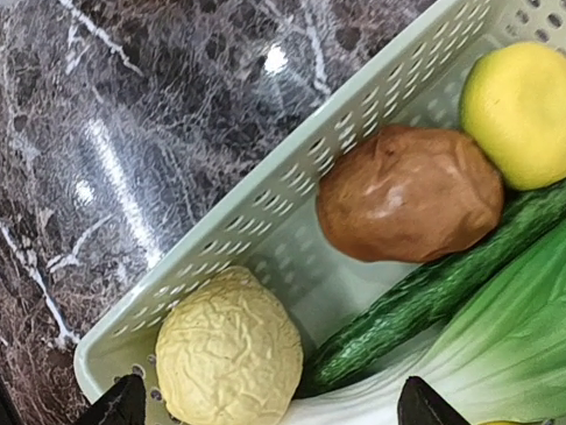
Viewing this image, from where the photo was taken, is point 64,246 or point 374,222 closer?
point 374,222

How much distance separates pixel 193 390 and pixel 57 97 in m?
0.237

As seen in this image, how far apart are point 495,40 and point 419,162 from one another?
11.6cm

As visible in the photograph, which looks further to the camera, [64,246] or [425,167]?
[64,246]

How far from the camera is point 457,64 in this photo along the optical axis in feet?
0.684

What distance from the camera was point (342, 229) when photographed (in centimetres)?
17.9

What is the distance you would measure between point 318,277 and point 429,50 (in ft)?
0.431

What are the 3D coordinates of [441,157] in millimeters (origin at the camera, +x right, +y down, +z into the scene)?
(67, -22, 157)

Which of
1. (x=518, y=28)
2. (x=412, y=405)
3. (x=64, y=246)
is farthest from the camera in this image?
(x=64, y=246)

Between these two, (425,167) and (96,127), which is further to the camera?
(96,127)

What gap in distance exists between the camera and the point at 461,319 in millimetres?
166

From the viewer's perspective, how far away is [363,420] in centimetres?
16.0

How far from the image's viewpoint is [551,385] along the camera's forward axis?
0.133 meters

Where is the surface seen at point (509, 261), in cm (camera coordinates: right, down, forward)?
(11.2, 2.5, 17.6)

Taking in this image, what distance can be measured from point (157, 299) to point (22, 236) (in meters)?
0.175

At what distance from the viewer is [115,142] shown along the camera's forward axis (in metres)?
0.249

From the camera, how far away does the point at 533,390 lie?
0.136 metres

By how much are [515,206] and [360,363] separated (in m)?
0.110

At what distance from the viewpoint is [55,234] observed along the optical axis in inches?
10.03

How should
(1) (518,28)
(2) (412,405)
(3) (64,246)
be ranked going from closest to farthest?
(2) (412,405) → (1) (518,28) → (3) (64,246)

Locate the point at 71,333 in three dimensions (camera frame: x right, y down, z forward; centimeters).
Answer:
(-15.0, 8.8, 24.9)

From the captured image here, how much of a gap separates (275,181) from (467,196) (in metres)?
0.079

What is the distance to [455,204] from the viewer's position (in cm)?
15.4
